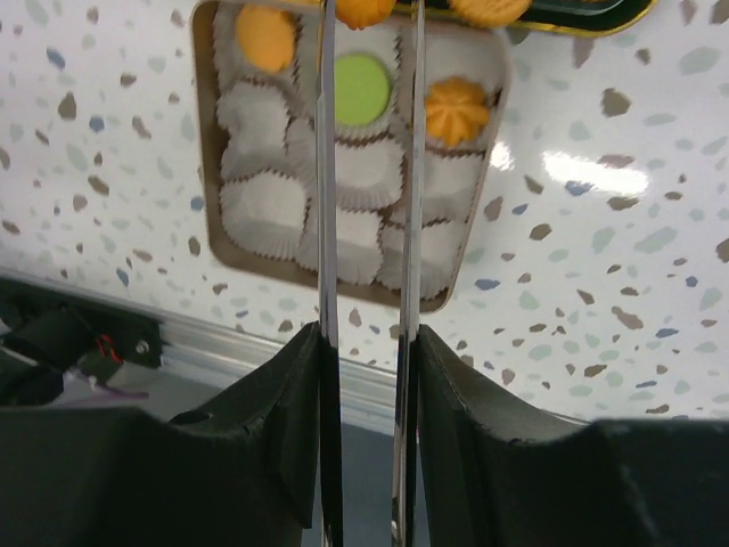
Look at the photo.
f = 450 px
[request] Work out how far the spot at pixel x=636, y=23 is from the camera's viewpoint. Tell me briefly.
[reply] The depth is 256 millimetres.
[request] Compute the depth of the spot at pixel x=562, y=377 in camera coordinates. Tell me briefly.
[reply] About 405 millimetres from the camera.
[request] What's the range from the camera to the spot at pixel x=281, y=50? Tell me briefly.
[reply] 287 millimetres or so.
